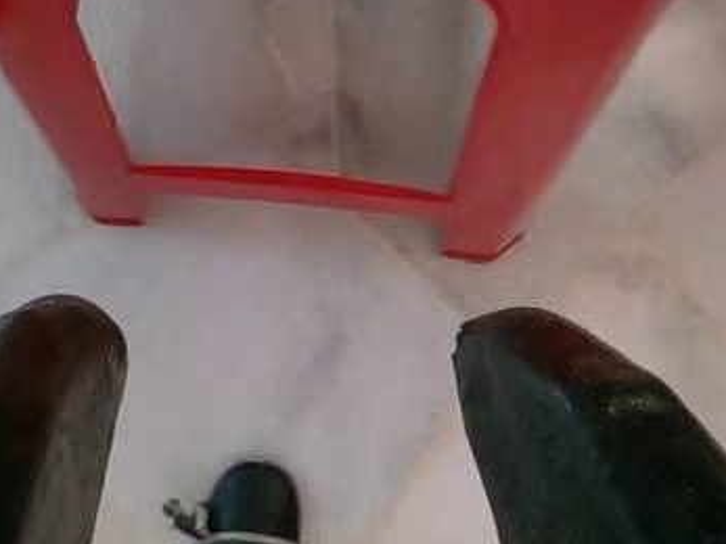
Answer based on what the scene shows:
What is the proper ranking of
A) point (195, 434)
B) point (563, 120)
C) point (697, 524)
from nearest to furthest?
1. point (697, 524)
2. point (563, 120)
3. point (195, 434)

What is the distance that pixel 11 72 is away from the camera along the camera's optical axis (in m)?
0.37

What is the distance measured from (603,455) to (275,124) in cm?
62.1

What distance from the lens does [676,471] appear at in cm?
6.7

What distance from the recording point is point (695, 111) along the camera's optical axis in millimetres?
695

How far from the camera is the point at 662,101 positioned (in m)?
0.69

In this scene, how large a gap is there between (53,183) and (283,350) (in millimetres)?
227

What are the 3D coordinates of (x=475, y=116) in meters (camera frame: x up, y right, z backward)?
(0.071, 0.049, -0.394)

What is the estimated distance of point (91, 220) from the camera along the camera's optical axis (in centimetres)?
64.7

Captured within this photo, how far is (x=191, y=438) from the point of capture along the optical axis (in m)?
0.64

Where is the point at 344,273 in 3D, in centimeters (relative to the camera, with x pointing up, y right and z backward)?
(-0.1, -1.8, -65.8)

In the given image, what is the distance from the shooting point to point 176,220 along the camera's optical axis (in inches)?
25.75

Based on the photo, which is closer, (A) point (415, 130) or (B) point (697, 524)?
(B) point (697, 524)

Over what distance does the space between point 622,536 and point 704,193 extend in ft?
2.20

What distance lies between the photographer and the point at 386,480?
644mm

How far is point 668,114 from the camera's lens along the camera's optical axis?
69.3cm

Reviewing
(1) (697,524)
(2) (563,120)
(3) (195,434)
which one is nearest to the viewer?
(1) (697,524)

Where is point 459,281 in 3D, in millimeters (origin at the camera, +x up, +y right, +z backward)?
(-7, 71, -664)

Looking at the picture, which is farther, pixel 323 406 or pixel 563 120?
pixel 323 406

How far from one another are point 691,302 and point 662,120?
0.14 metres

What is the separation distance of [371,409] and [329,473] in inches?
2.32

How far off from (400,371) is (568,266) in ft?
0.50

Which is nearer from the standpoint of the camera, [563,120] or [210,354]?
[563,120]
